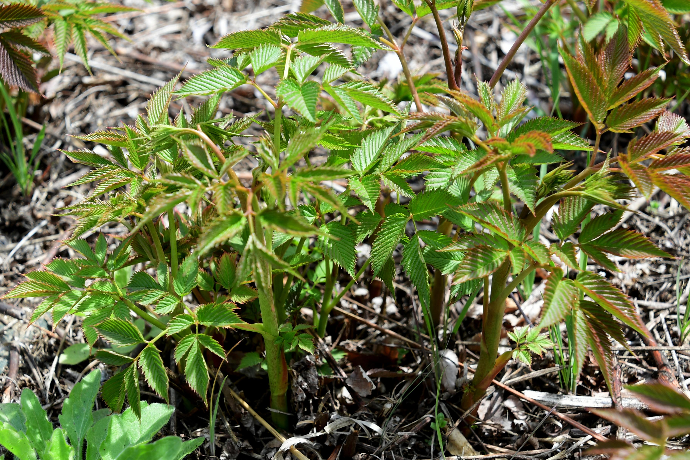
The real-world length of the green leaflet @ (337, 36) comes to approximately 0.059 meters.
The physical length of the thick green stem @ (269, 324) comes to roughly 0.164 meters.
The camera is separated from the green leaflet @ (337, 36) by 0.473 meters.
